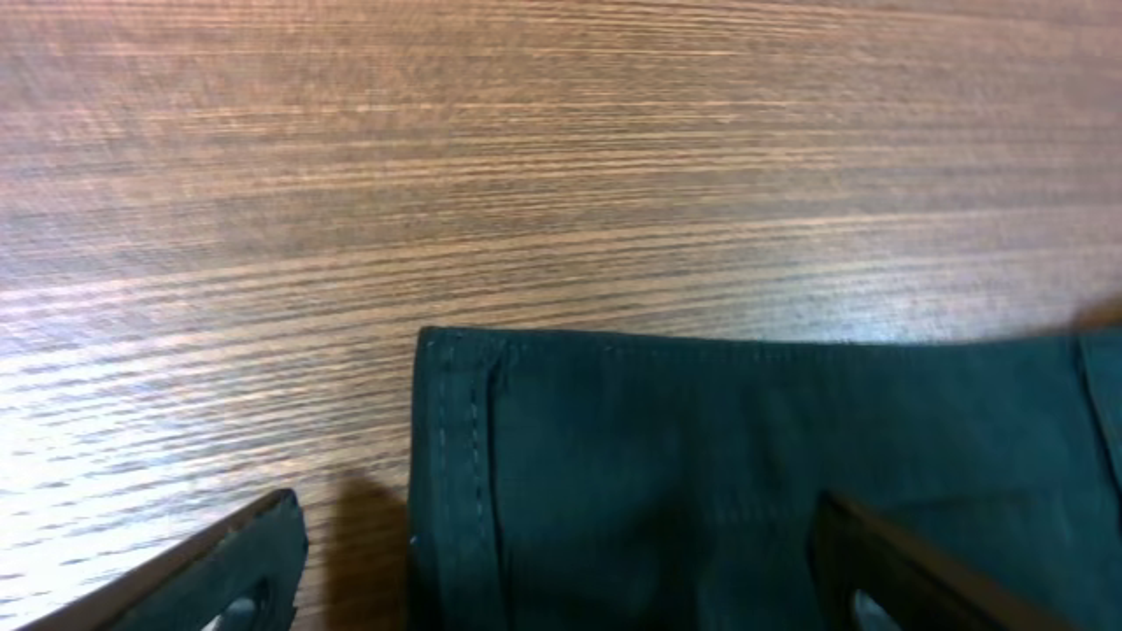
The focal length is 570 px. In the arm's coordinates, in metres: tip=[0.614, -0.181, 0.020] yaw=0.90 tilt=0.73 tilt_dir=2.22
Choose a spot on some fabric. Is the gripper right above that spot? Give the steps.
Fabric: at (628, 458)
Going straight down, the gripper lands at: (532, 506)
Error right in the picture ≈ 0.020 m
Error up in the picture ≈ 0.010 m
Picture right, in the arm's axes = (cos(yaw), sin(yaw)) = (cos(0.90), sin(0.90)) = (0.622, 0.783)
Picture up, in the arm's axes = (-sin(yaw), cos(yaw)) = (-0.783, 0.622)
Move = error right × picture right + error up × picture up = 0.020 × (0.622, 0.783) + 0.010 × (-0.783, 0.622) = (0.005, 0.022) m
Goal = tip + move = (0.614, -0.181) + (0.005, 0.022) = (0.619, -0.159) m
Distance to move = √(0.005² + 0.022²) = 0.023 m
Lined up (within 0.02 m)? 0.023 ≥ 0.02, so no
